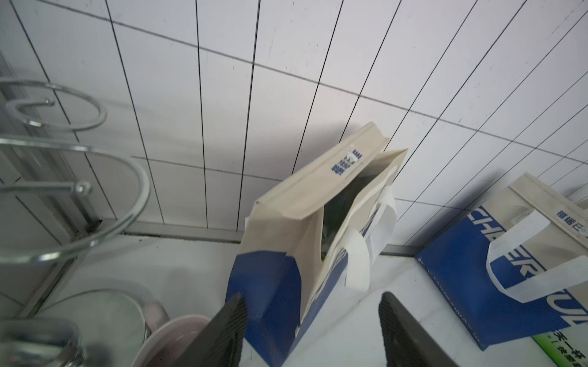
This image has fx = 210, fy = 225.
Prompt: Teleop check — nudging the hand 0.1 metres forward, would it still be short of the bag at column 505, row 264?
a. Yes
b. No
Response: a

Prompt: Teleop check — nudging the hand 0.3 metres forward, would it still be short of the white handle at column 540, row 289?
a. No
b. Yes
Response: a

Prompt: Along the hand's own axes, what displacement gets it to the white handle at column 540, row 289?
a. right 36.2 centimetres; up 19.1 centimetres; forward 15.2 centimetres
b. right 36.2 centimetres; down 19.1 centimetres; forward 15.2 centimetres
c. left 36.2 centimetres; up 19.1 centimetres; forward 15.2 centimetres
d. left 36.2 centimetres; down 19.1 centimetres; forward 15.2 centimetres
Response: b

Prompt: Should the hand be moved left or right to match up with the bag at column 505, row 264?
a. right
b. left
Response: a

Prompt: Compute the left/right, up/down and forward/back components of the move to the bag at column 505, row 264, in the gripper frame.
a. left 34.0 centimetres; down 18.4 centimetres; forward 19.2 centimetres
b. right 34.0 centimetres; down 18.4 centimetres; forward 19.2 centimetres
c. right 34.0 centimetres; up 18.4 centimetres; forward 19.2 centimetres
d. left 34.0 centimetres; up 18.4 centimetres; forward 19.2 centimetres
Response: b

